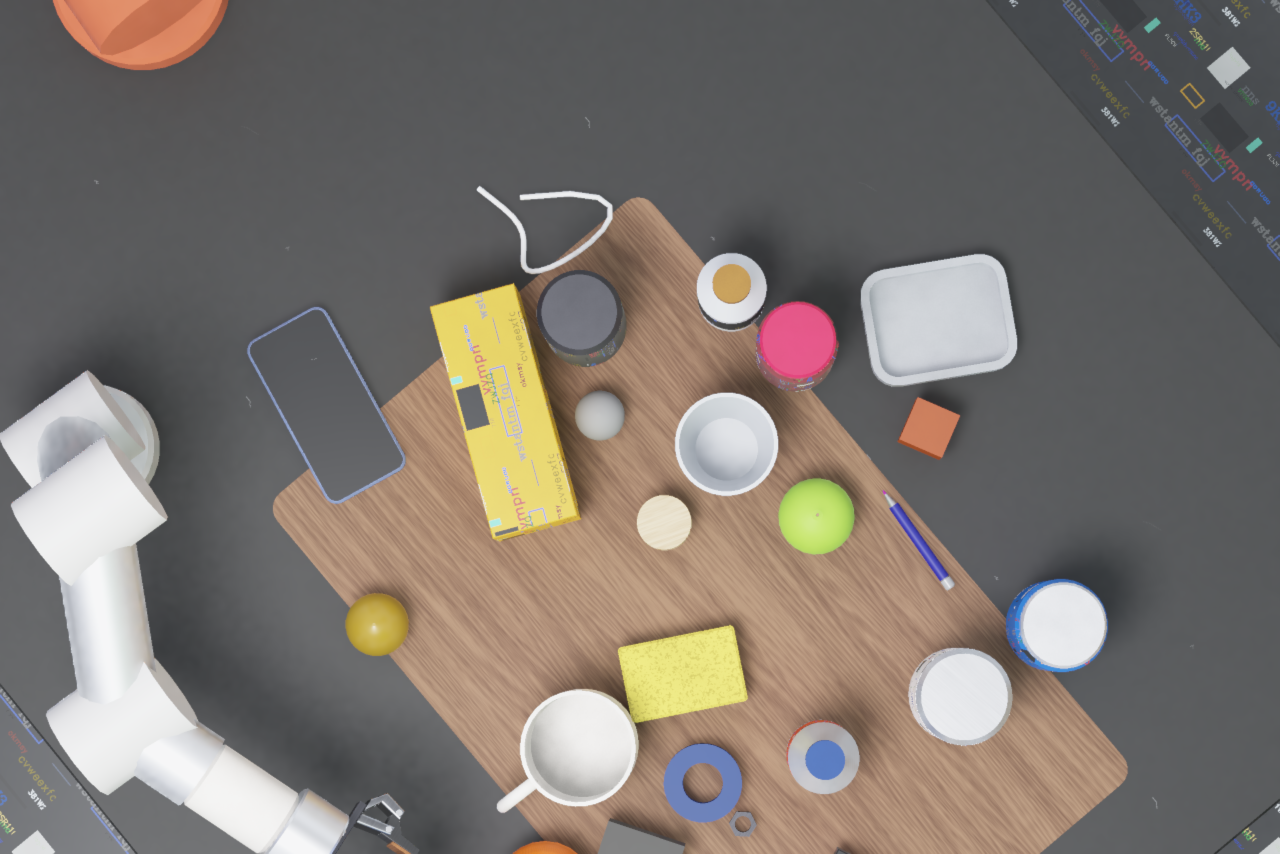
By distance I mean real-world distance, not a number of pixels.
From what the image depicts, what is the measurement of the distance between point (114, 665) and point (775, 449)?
541 millimetres

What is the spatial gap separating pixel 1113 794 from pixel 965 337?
38.2cm

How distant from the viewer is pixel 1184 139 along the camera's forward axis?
339.3cm

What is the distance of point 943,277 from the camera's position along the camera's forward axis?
2733 millimetres

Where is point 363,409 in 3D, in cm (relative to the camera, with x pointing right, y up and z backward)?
(-22.2, 1.4, -273.3)

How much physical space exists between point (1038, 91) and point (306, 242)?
1.976 feet

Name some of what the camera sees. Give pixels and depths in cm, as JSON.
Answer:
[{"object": "phone", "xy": [326, 405], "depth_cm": 273.4}]

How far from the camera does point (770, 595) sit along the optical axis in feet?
8.937

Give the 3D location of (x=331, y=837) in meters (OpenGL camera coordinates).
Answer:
(-0.227, -0.302, -2.510)

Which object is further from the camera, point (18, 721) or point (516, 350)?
point (18, 721)

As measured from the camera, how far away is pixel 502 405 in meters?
2.656

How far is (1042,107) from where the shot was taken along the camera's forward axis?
107.99 inches

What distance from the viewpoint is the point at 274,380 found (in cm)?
273.6

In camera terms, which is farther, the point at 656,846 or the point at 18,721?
the point at 18,721

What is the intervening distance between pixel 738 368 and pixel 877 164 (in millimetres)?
199

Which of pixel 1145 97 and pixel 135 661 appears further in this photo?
pixel 1145 97

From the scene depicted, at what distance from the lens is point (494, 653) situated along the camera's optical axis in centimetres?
272.7

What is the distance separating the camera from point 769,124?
2.748 meters
